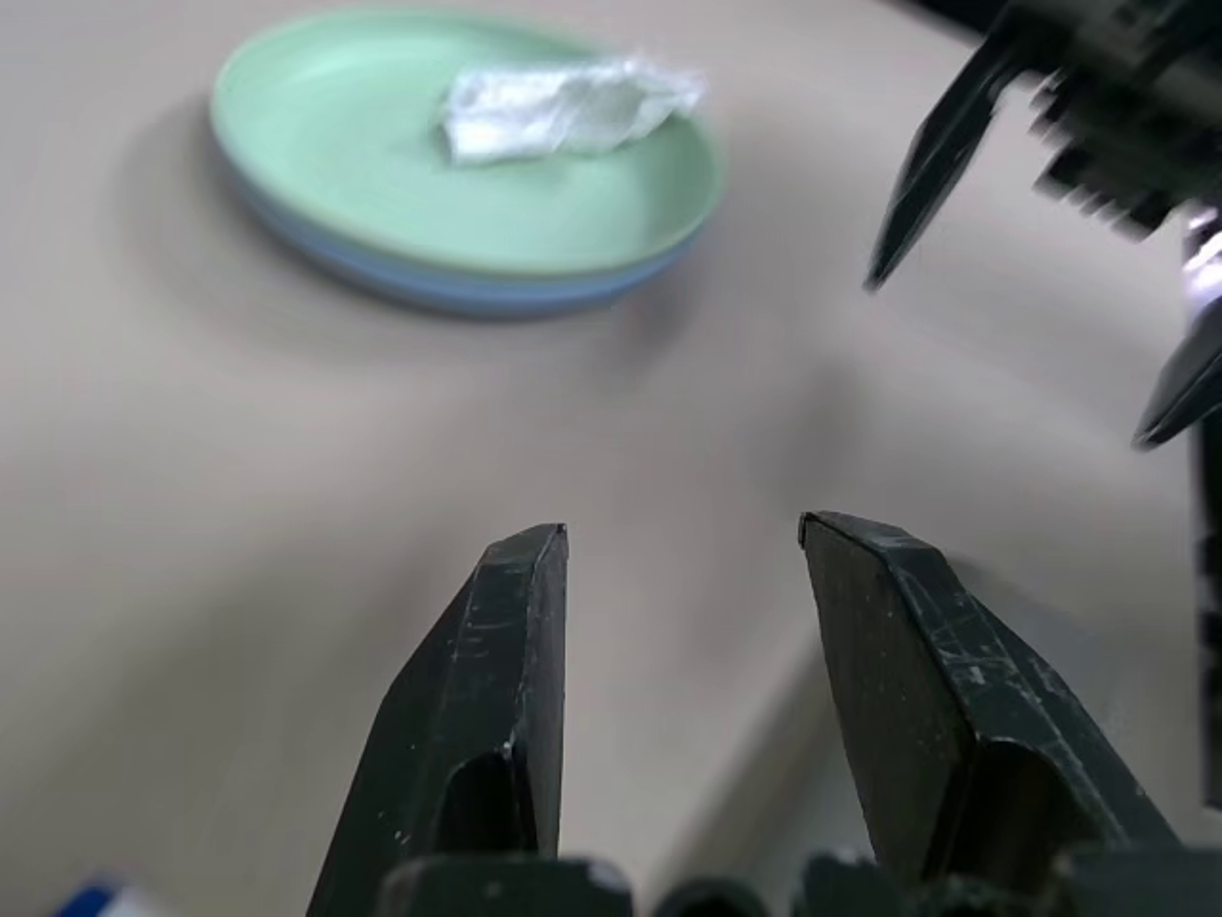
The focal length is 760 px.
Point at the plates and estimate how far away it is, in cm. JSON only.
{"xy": [459, 222], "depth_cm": 29.5}
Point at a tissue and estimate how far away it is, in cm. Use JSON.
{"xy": [562, 106], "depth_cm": 34.7}
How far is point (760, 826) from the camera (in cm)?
20.1
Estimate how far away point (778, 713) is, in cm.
22.0
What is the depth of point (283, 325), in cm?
25.5
